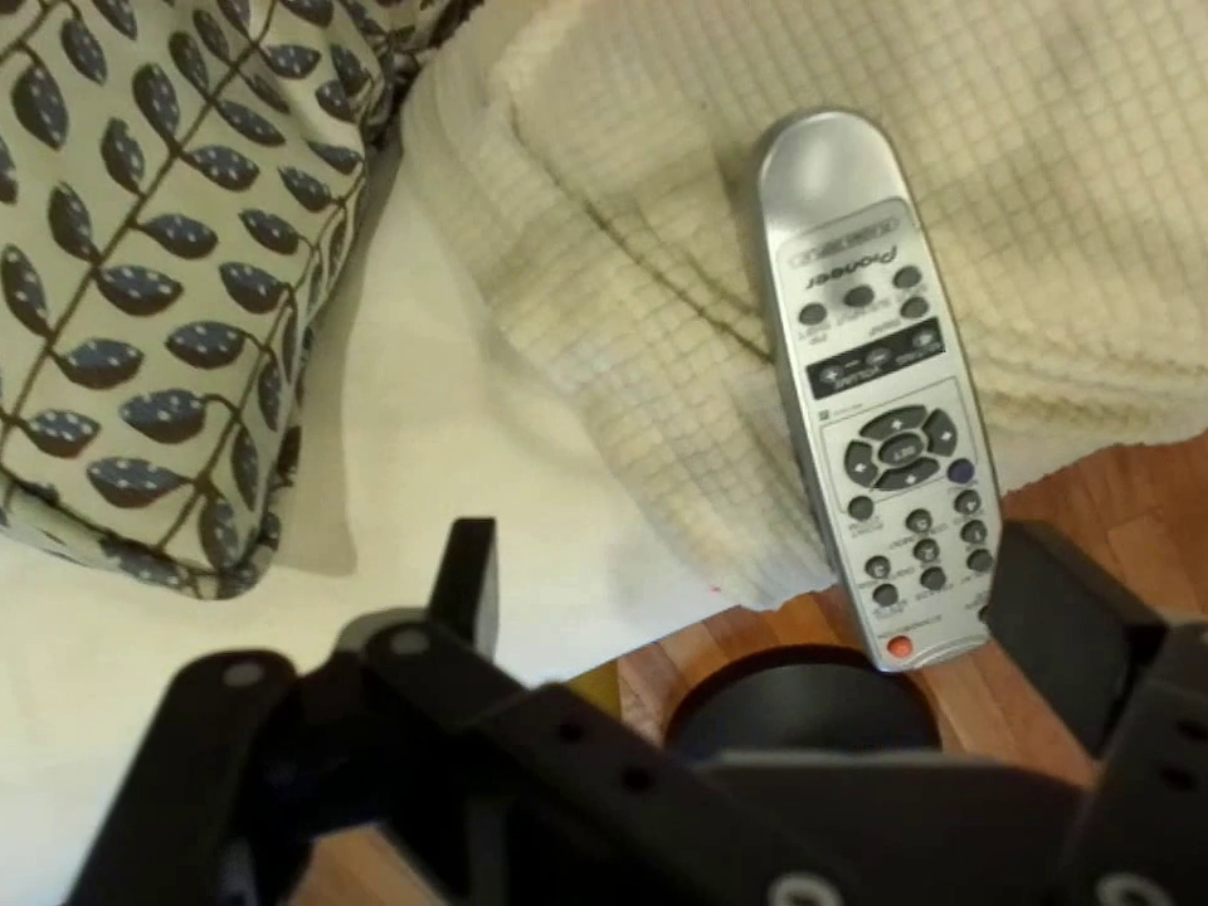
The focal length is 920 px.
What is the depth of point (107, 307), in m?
0.223
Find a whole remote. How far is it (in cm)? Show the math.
Position in the image: (876, 378)
Edges: (801, 115), (950, 658)
Apparent span = √((950 - 801)² + (658 - 115)²) = 563 px
Real span ≈ 15.9 cm
Depth = focal length · real span / apparent span = 920 · 15.9 / 563 = 26.0 cm
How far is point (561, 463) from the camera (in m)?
0.275
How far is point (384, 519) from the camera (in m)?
0.287
